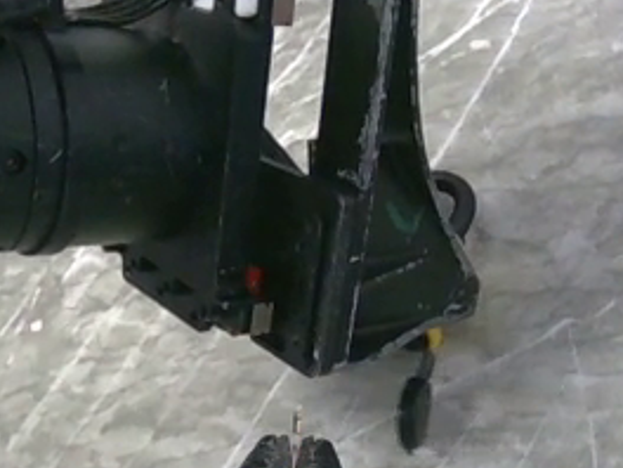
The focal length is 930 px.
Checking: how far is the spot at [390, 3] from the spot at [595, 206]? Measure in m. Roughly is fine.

0.13

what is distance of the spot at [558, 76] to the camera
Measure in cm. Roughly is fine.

35

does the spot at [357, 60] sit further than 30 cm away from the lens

No

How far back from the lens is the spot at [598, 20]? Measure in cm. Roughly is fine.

36

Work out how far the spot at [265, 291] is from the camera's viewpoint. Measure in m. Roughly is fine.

0.25

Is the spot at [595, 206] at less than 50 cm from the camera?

Yes

